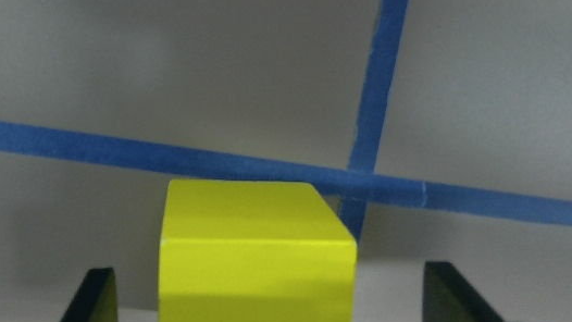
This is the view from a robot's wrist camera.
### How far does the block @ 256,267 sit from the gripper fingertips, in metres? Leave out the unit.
0.041

